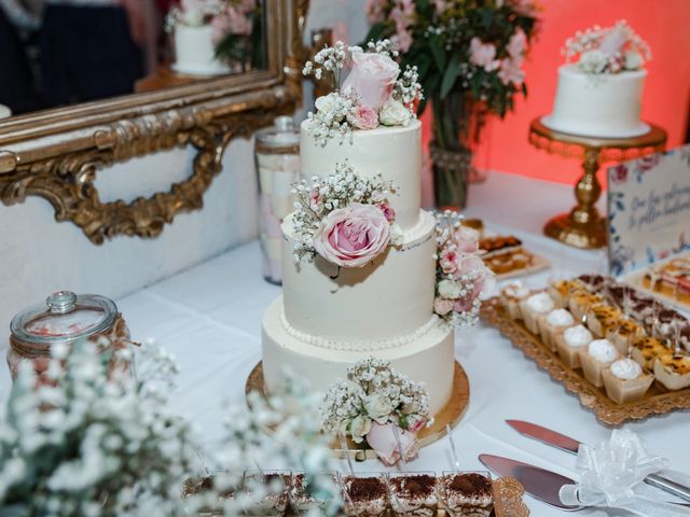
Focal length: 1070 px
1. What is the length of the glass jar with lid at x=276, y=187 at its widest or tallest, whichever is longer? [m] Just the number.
0.27
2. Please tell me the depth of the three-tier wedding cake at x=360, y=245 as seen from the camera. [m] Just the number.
1.23
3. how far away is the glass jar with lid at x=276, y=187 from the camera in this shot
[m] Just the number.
1.74
